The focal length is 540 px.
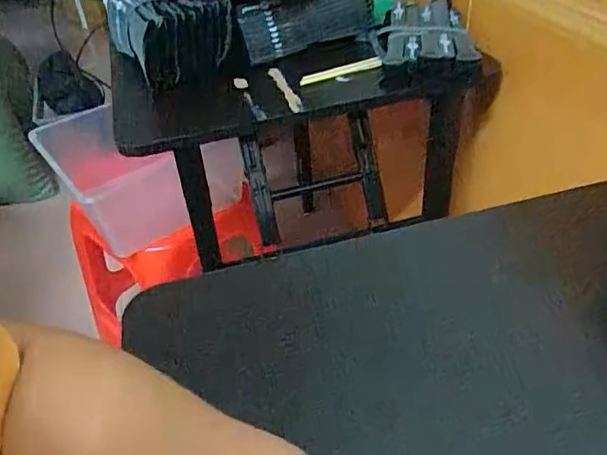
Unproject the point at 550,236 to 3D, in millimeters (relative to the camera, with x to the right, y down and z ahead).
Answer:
(216, 8, 483)

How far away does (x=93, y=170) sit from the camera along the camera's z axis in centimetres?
124.4

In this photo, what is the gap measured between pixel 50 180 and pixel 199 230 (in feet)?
2.583

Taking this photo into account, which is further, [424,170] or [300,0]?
[424,170]

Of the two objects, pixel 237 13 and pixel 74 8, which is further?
pixel 74 8

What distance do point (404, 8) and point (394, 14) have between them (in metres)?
0.023

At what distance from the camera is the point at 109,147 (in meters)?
1.157

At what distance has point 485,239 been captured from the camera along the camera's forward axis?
0.487 m

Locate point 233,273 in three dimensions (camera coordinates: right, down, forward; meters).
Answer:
(-0.056, 0.037, 0.439)

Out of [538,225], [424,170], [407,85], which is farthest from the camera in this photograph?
[424,170]

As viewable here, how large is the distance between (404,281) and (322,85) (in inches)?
11.70

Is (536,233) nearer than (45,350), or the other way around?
(45,350)

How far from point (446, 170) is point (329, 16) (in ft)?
0.939

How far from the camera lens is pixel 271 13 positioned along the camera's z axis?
2.345 feet

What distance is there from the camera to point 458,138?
2.561 ft

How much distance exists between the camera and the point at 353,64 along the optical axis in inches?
27.54

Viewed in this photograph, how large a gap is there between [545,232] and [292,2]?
1.509ft

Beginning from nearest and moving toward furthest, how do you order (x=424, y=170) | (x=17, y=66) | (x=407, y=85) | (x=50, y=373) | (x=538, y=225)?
1. (x=50, y=373)
2. (x=538, y=225)
3. (x=407, y=85)
4. (x=424, y=170)
5. (x=17, y=66)

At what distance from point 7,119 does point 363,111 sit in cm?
116.5

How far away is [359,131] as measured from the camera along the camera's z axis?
739 millimetres

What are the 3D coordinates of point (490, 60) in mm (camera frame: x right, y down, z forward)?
(228, -204, 665)

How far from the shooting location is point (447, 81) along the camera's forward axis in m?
0.678

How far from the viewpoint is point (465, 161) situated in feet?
2.677
